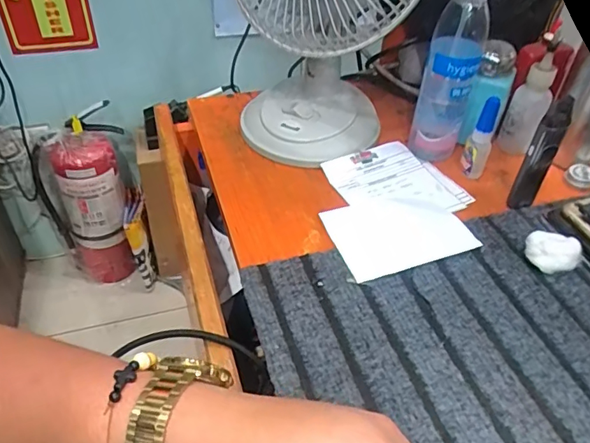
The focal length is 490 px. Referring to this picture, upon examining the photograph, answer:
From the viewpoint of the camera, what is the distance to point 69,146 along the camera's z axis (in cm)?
109.0

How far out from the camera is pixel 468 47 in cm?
46.1

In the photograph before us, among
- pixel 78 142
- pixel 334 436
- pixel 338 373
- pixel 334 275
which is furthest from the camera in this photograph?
pixel 78 142

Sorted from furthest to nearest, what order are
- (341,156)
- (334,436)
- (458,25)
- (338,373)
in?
(341,156)
(458,25)
(338,373)
(334,436)

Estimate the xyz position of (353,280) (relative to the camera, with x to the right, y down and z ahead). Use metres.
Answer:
(0.047, 0.047, 0.394)

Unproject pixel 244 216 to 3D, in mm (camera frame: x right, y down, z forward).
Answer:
(-47, -5, 457)

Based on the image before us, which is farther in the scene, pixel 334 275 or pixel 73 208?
pixel 73 208

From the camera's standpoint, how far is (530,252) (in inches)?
16.08

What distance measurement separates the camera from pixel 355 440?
22.2cm

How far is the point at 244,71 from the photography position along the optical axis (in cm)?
132.7

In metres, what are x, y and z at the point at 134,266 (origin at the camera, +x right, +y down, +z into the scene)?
(-0.438, 0.123, 1.341)

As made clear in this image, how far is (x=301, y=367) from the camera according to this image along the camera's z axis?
338mm

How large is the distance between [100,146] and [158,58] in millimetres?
260

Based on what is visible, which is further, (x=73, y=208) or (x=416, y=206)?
(x=73, y=208)

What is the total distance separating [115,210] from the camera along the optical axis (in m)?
1.225

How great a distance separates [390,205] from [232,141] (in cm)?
18.8

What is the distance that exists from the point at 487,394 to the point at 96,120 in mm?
1056

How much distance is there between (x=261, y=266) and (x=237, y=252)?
36 mm

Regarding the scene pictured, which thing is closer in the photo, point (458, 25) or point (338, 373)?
point (338, 373)

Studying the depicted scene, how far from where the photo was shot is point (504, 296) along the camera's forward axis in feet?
1.282

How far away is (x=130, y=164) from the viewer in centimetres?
130.5

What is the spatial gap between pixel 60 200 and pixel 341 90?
0.921 meters

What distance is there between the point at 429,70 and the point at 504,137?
13.5 cm
